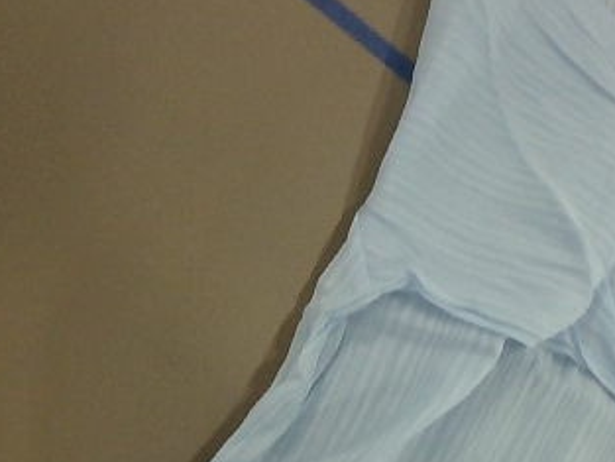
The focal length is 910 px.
Q: Distance of the surface at 547,54 from camera < 0.9 m?
[A] No [B] Yes
A: B
Q: Determine the distance from the surface at 116,138 to the surface at 614,419.
[A] 0.422 m [B] 0.249 m
A: B
Q: What depth would a depth sensor at the camera report for the surface at 425,443?
[A] 0.377 m [B] 1.510 m [C] 0.754 m
A: A
Q: Where along the depth axis is the surface at 547,124, counting from the camera?
[A] 0.918 m [B] 0.423 m
A: B
Q: i need the depth for the surface at 116,138
[A] 0.369 m [B] 0.800 m
A: A
